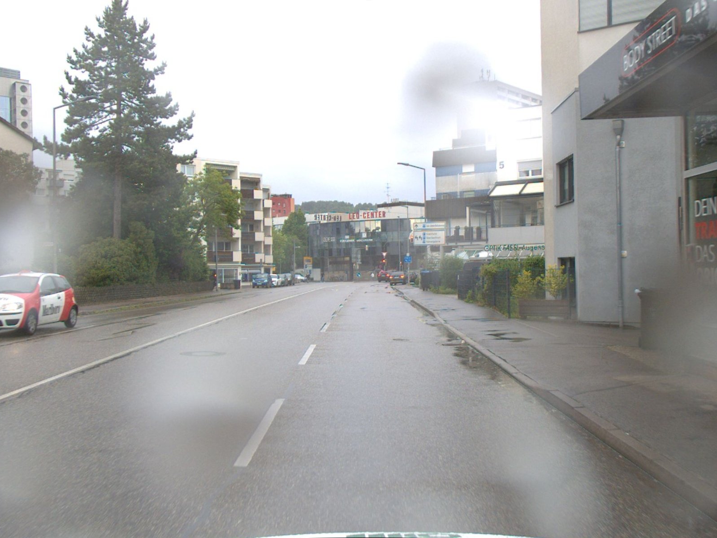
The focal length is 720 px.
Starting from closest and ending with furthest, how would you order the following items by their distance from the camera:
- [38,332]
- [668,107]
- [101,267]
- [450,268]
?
1. [668,107]
2. [38,332]
3. [101,267]
4. [450,268]

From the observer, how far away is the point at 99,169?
1571 inches

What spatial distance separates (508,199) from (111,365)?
148 ft

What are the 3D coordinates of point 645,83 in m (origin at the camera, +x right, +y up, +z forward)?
(3.06, 1.88, 7.67)

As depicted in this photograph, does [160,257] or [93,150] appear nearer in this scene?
[93,150]

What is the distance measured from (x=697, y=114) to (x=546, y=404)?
13.4 ft

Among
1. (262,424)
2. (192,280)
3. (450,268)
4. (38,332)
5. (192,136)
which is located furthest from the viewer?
(192,280)

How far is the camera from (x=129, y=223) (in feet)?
145

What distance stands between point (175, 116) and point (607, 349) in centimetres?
3439

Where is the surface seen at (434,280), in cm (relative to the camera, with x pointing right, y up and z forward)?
(505, -75, 4771)

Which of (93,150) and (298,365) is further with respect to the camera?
(93,150)

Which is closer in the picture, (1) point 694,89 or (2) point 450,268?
(1) point 694,89

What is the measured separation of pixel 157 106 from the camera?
138 ft

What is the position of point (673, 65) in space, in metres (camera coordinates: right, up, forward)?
(3.04, 1.88, 6.96)

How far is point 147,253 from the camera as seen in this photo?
42582mm

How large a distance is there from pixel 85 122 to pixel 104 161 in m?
3.82

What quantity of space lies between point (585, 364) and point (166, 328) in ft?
35.8

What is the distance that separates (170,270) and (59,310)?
31146mm

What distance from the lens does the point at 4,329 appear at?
17.6 metres

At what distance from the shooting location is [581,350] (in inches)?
482

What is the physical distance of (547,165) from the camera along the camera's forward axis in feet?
80.8

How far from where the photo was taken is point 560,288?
68.2 feet

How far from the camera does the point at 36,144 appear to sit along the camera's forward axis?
137 ft
